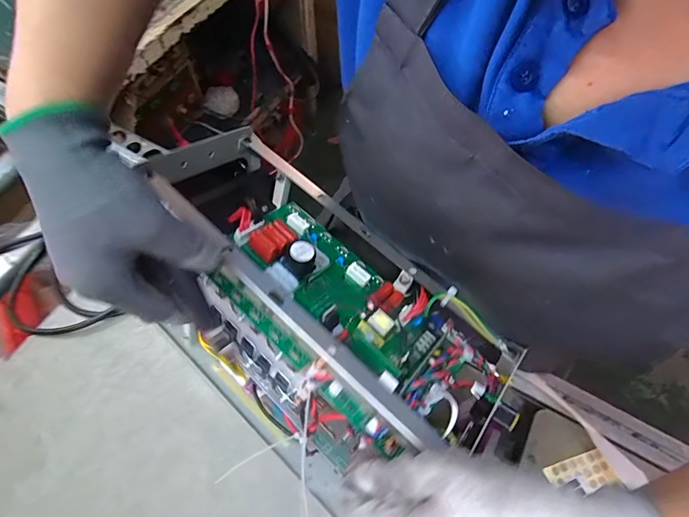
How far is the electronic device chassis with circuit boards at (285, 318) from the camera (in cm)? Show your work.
Opposite edges: (110, 128), (437, 447)
Real span ≈ 38.4 cm
Span in the image = √((437 − 110)² + (447 − 128)²) = 457 px
Focal length ≈ 380 px
Depth = focal length × real span / span in the image = 380 × 38.4 / 457 = 31.9 cm
